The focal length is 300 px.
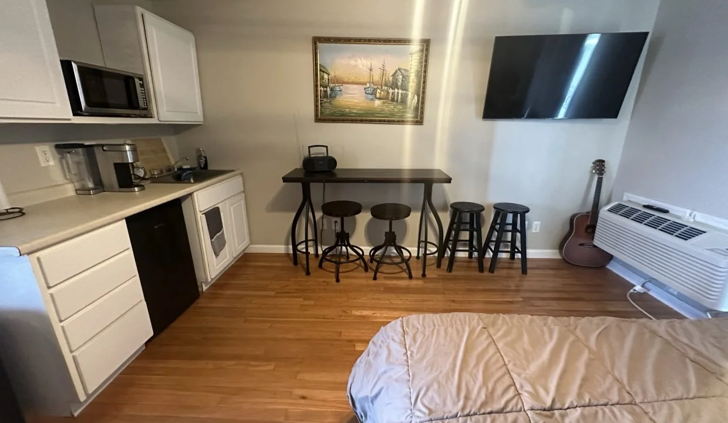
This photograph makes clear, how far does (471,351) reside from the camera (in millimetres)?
959

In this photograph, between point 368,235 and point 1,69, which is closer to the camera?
point 1,69

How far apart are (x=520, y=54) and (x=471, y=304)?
2064mm

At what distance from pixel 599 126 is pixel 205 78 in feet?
11.9

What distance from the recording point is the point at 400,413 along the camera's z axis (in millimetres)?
807

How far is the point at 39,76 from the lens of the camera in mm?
1447

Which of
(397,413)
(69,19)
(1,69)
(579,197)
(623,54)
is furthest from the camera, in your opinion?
(579,197)

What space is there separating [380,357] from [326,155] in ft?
7.00

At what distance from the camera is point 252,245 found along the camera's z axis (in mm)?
3213

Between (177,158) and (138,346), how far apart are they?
5.88 feet

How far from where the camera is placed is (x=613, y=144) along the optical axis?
279 cm

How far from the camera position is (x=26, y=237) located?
3.95ft

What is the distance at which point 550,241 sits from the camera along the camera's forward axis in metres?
3.11

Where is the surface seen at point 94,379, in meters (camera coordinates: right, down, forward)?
(-1.33, 0.83, 1.47)

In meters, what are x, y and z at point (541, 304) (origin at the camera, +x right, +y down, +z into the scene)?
(1.39, 0.73, 2.33)

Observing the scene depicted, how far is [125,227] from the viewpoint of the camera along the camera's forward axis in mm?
1614

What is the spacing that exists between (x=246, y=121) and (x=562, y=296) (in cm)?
316

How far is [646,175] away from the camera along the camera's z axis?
2.53 metres

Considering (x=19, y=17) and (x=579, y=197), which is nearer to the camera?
(x=19, y=17)

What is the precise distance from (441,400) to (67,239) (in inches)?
64.1

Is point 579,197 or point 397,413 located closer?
point 397,413

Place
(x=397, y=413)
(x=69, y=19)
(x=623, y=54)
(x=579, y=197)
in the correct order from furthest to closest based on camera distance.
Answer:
(x=579, y=197) > (x=623, y=54) > (x=69, y=19) > (x=397, y=413)

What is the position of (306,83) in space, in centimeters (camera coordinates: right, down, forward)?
(-53, -116, 272)
